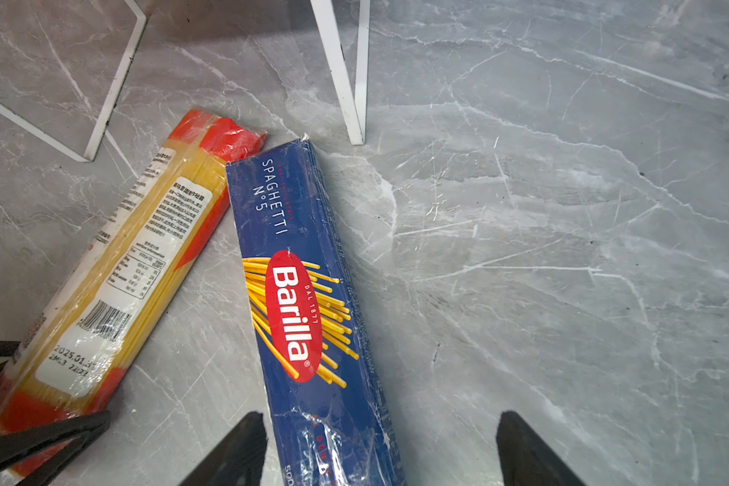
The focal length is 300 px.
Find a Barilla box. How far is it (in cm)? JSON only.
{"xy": [338, 454], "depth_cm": 16.2}
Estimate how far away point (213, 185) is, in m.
0.251
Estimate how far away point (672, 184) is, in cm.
23.6
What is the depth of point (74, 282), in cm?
22.5
